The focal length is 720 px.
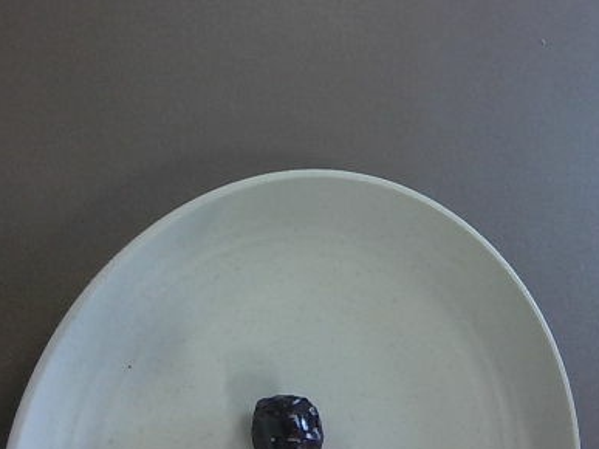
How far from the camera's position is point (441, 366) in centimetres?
28.2

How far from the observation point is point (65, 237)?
240 millimetres

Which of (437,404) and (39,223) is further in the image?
(437,404)

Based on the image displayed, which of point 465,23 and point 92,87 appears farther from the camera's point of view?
point 465,23

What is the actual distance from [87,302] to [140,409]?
0.043 m

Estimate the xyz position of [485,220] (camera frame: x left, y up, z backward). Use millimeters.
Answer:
(-81, 2, -308)

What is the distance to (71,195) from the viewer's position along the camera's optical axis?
24.3 centimetres

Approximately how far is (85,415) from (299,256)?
8.7cm

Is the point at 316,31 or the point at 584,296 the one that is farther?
the point at 584,296

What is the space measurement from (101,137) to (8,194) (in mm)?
35

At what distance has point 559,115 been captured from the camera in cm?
33.7

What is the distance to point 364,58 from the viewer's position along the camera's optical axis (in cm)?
29.8

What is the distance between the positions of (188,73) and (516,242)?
0.157 metres

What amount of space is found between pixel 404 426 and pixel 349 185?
0.095 meters

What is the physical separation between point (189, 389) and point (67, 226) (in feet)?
0.218

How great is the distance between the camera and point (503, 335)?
0.280m

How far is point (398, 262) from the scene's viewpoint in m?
0.276

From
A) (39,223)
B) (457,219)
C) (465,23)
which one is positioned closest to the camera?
(39,223)

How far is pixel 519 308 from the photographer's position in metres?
0.278

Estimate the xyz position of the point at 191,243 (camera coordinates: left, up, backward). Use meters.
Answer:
(0.035, -0.006, -0.242)

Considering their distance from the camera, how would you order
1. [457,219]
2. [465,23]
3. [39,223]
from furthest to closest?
1. [465,23]
2. [457,219]
3. [39,223]

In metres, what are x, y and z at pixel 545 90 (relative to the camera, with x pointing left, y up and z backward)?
(-0.118, 0.065, -0.336)

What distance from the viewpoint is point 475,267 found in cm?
27.6
